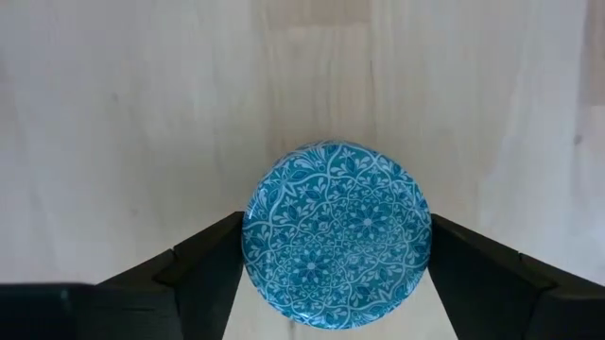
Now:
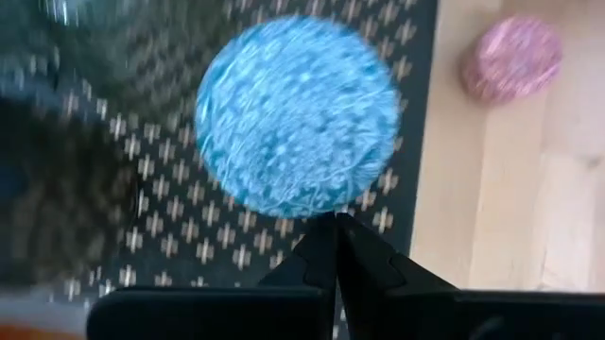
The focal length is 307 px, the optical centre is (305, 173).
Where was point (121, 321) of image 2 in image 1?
on the gripper
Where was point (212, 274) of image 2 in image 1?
out of view
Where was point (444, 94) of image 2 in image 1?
out of view
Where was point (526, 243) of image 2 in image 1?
out of view
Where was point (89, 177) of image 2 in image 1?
out of view
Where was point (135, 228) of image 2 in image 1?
out of view
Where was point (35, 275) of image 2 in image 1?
out of view
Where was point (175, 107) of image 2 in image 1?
out of view
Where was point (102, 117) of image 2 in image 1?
out of view
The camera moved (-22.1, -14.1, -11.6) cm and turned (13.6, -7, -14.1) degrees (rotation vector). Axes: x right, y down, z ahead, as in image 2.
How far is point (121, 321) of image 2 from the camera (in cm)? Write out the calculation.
In image 1: it moves with the camera, so can't triangulate
Depth ≈ 3.6 cm
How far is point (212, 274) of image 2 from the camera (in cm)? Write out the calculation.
In image 1: out of view, so can't triangulate
Depth ≈ 13.0 cm
